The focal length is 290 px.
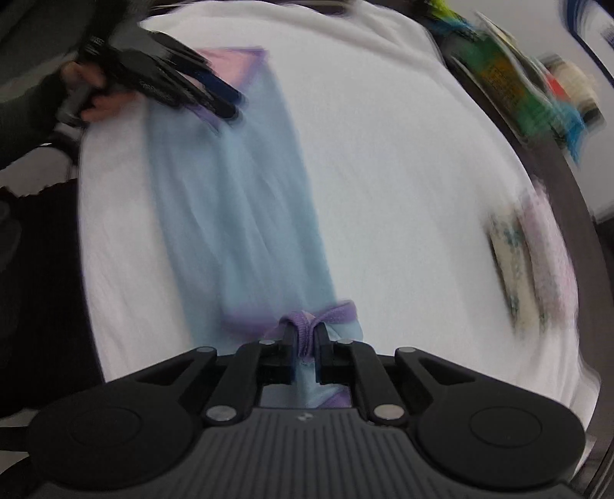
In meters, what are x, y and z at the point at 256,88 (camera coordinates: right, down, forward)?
(-0.063, -0.215, 0.309)

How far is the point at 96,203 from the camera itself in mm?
225

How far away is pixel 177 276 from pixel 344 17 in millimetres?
557

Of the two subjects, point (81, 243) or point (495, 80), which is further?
point (495, 80)

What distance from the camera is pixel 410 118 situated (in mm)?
367

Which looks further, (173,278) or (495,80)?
(495,80)

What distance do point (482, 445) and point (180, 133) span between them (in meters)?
0.33

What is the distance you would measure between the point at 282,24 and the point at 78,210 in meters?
0.43

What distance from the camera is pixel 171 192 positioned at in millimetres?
248

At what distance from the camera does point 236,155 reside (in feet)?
0.90

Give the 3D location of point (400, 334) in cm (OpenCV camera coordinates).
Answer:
(9.3, 7.3, 26.8)

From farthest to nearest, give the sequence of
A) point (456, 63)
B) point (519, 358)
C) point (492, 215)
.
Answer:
point (456, 63)
point (492, 215)
point (519, 358)

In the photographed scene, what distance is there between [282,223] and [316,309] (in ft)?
0.28

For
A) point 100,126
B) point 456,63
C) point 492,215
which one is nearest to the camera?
point 100,126

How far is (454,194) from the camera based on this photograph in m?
0.34

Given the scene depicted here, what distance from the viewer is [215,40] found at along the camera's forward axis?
1.054 feet

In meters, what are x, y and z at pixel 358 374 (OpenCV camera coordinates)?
(0.015, 0.033, 0.078)

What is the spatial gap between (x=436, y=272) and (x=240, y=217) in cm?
21.7

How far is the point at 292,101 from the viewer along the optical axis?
316mm

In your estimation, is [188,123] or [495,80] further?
[495,80]

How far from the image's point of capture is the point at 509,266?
0.30 m

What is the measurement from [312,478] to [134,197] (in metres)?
0.28

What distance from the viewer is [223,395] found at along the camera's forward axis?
2.41 inches
